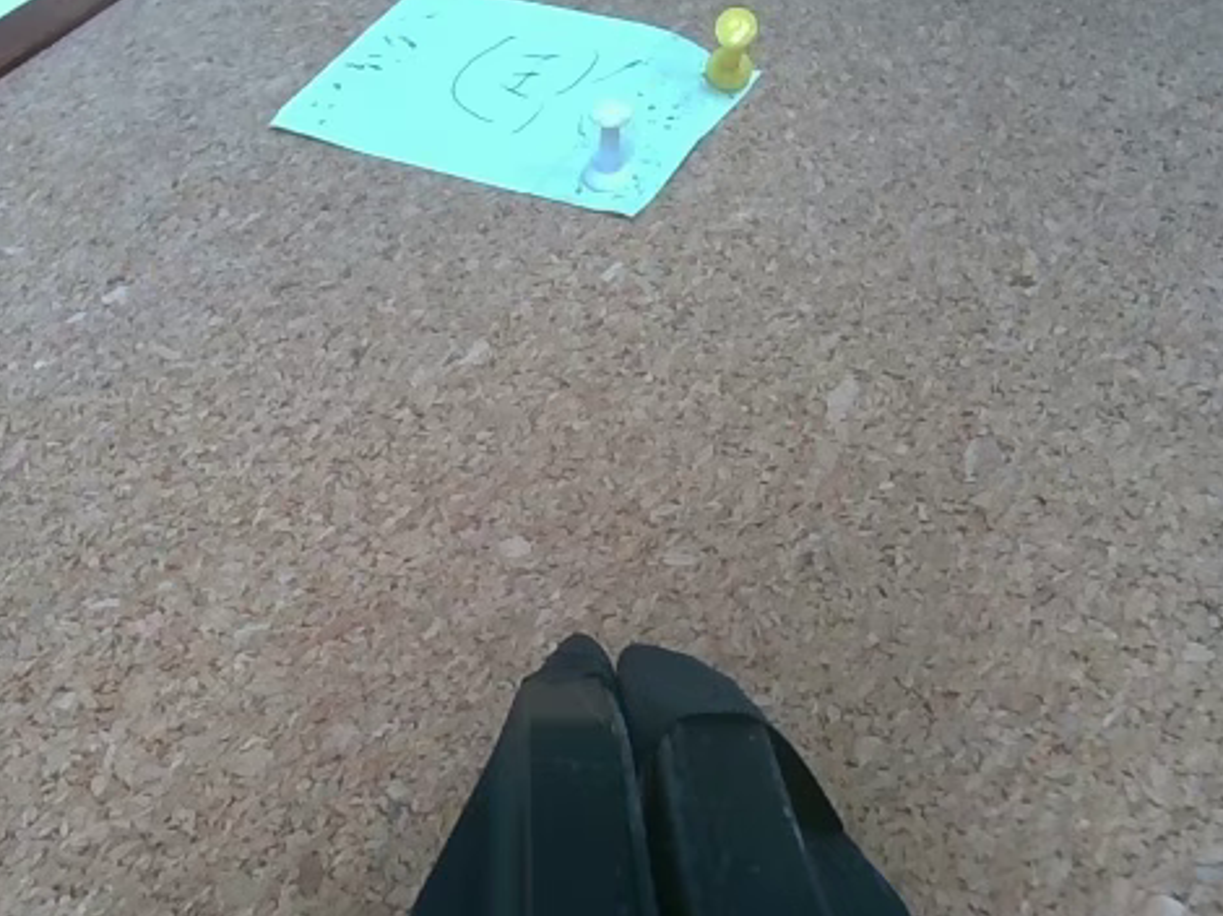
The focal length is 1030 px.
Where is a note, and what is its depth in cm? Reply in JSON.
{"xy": [474, 87], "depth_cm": 18.8}
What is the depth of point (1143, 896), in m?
0.091
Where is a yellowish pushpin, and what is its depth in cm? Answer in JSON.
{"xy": [729, 68], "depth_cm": 18.0}
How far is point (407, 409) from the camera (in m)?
0.137
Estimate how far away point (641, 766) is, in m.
0.079
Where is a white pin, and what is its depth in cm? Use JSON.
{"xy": [610, 170], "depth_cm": 16.6}
